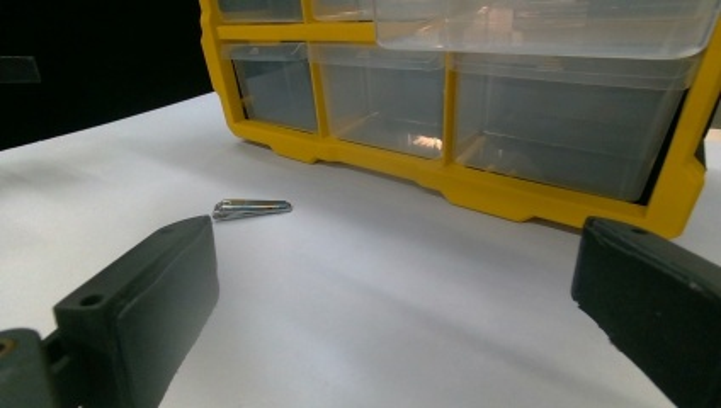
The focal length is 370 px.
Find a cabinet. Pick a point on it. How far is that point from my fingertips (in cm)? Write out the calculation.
Where the fingertips would meet: pixel (389, 225), depth: about 11.2 cm
Cabinet: pixel (476, 111), depth: about 24.5 cm
Forward = object depth - fingertip depth = 24.5 - 11.2 = 13.3 cm
Right of the fingertips: about 6.9 cm
Down from the fingertips: about -6.8 cm
Total distance = sqrt(forward^2 + right^2 + down^2) = sqrt(13.3^2 + 6.9^2 + (-6.8)^2) = 16.5 cm
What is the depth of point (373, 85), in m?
0.286
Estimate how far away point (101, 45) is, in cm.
92.3
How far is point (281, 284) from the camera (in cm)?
21.2
